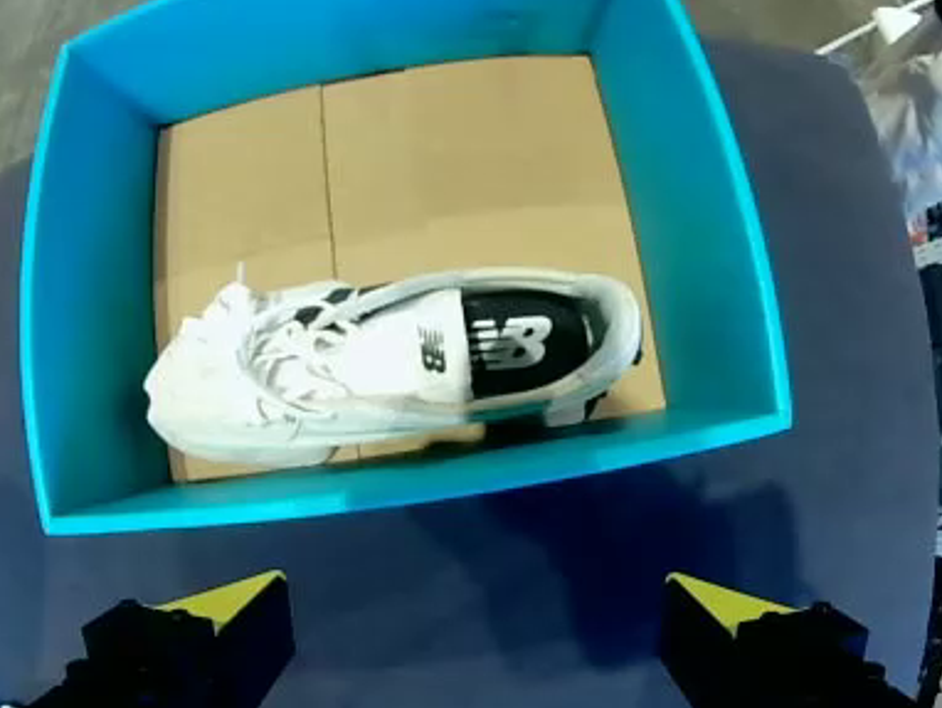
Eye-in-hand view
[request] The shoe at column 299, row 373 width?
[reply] 7.2 cm.
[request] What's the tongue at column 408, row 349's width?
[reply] 4.2 cm.
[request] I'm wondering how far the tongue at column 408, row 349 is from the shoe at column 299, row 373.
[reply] 5.7 cm.
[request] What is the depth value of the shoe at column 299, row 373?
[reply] 24.6 cm.
